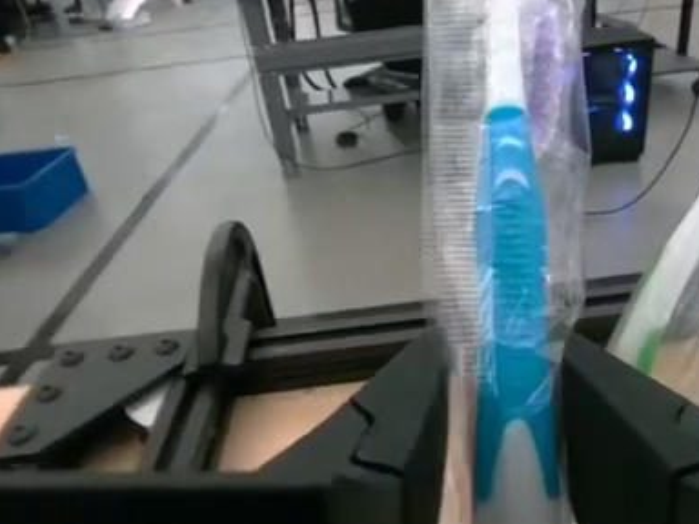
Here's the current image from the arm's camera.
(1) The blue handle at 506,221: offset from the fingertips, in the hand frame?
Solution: Move 1mm to the right, 26mm up and 5mm back.
